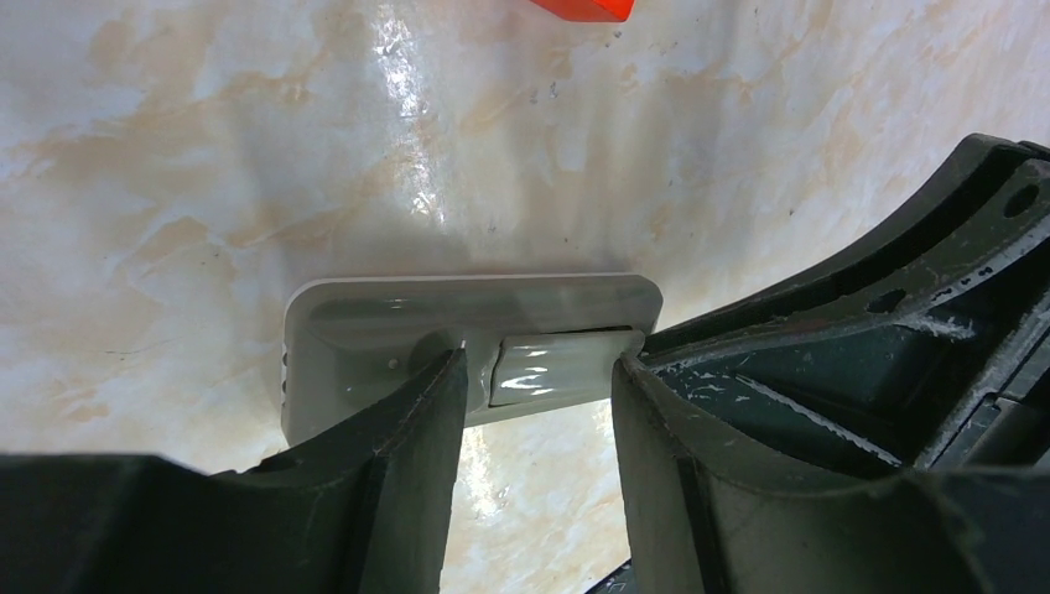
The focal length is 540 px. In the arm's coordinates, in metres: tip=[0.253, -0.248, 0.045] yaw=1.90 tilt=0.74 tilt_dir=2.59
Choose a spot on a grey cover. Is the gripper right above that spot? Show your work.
Grey cover: pixel (557, 376)
Spot straight below the gripper: (511, 349)
Gap right in the picture ≈ 0.016 m
Gap up in the picture ≈ -0.015 m
Picture right, in the arm's axes = (cos(yaw), sin(yaw)) = (cos(1.90), sin(1.90)) = (-0.323, 0.946)
Picture up, in the arm's axes = (-sin(yaw), cos(yaw)) = (-0.946, -0.323)
Move = gap right × picture right + gap up × picture up = 0.016 × (-0.323, 0.946) + (-0.015) × (-0.946, -0.323) = (0.009, 0.020) m
Target = tip + move = (0.253, -0.248) + (0.009, 0.020) = (0.262, -0.228) m
Distance to move = √(0.009² + 0.020²) = 0.022 m
Lined up (within 0.02 m)? 0.022 ≥ 0.02, so no
